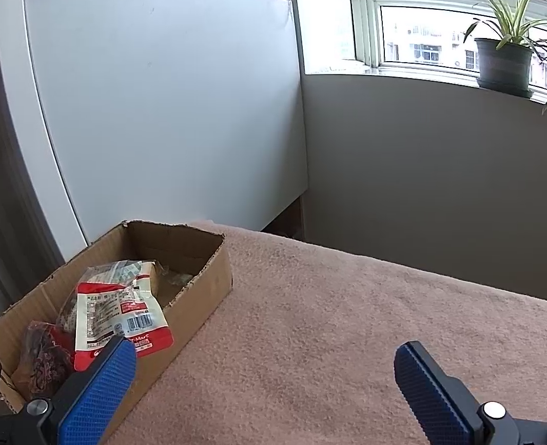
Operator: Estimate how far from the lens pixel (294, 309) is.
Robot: 12.2 in from the camera.
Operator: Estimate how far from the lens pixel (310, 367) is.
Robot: 9.7 in from the camera.
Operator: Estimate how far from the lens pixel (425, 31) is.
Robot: 43.7 in from the camera.
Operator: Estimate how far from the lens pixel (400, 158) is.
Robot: 28.1 in from the camera.
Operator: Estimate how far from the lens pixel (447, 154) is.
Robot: 25.4 in from the camera.
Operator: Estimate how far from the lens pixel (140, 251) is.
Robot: 15.7 in from the camera.
